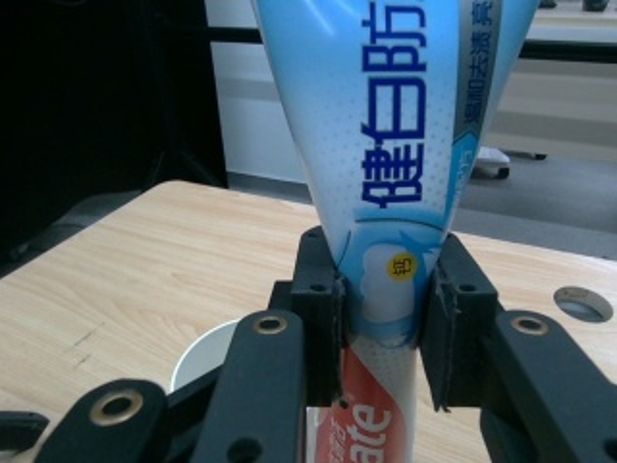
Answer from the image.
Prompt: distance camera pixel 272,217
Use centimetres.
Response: 53.5 centimetres

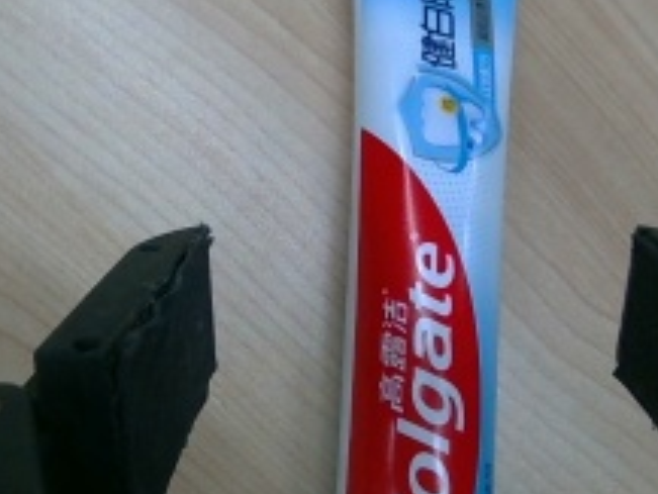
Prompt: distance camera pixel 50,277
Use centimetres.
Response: 17.1 centimetres

